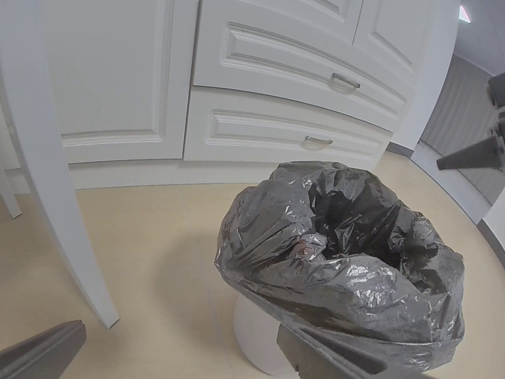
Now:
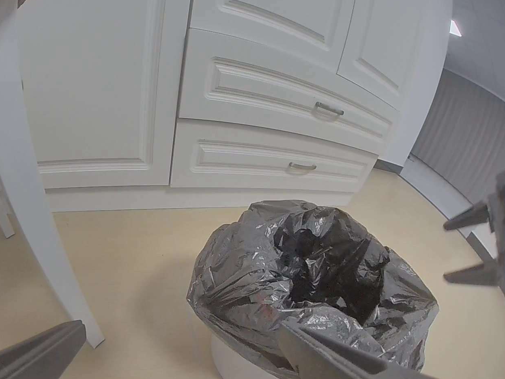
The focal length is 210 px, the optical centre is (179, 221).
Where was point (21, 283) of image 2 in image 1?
[30, 263]
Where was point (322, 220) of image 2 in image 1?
[353, 183]
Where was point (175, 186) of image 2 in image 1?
[188, 159]
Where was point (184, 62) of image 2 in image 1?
[198, 27]
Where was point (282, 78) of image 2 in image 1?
[298, 47]
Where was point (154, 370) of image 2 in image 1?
[174, 350]
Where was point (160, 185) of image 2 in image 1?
[173, 159]
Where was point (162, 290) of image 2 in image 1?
[179, 266]
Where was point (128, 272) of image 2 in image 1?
[143, 248]
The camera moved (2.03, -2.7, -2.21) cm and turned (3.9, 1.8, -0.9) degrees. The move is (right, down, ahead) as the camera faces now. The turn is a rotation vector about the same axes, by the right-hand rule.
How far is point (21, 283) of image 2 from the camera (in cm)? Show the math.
Match in image 1: (30, 263)
Lens distortion: too large to triangulate
Estimated depth: about 36.6 cm
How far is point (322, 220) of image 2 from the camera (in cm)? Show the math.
Match in image 1: (353, 183)
Lens distortion: too large to triangulate
Estimated depth: about 23.2 cm
